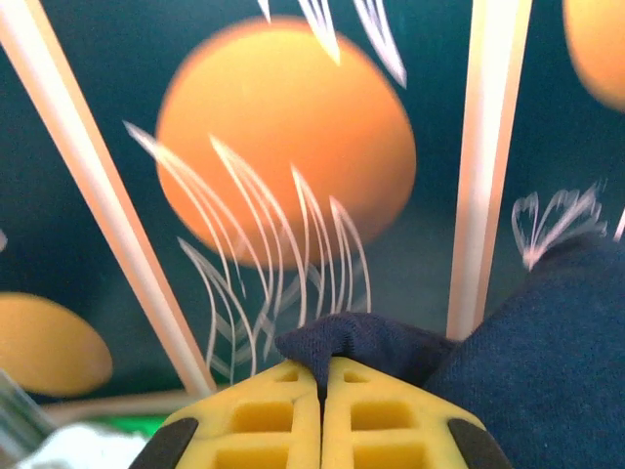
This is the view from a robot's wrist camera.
measured distance the spot at pixel (237, 280) to the basket at (137, 425): 273mm.
the basket at (137, 425) distance from lens: 512mm.
the spot at pixel (237, 280) range from camera: 417mm.
